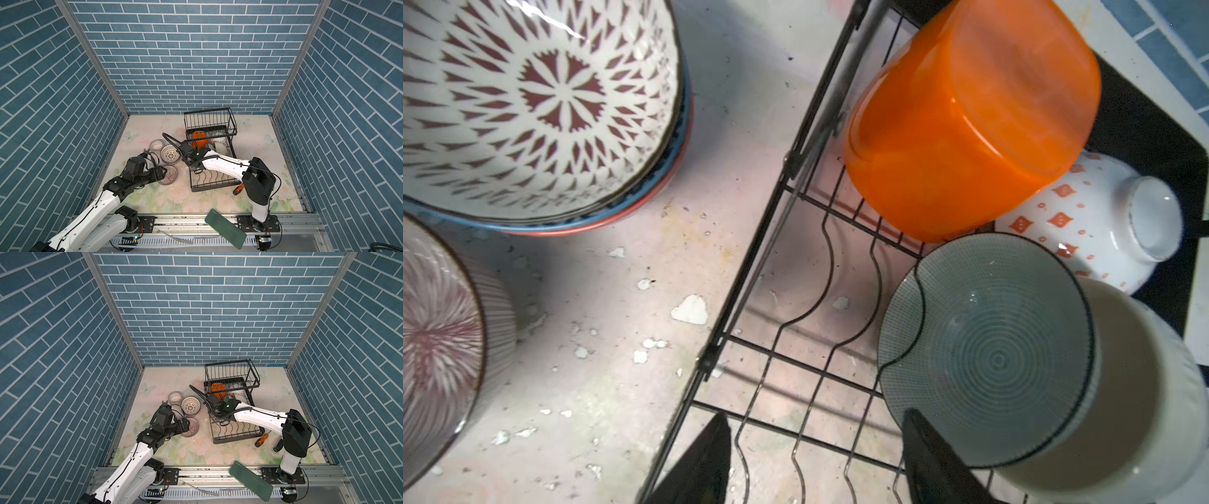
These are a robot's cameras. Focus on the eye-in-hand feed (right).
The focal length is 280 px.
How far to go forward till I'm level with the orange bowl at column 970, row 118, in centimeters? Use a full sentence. Moving straight along its axis, the tool tip reaches the level of the orange bowl at column 970, row 118 after 6.7cm.
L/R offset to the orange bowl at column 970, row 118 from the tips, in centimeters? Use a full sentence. The lateral shift required before the jaws line up with the orange bowl at column 970, row 118 is 6.6cm to the right.
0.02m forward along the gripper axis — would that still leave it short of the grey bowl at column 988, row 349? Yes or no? Yes
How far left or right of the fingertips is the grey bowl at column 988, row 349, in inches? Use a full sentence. The left/right displacement of the grey bowl at column 988, row 349 relative to the tool tip is 3.6in to the right.
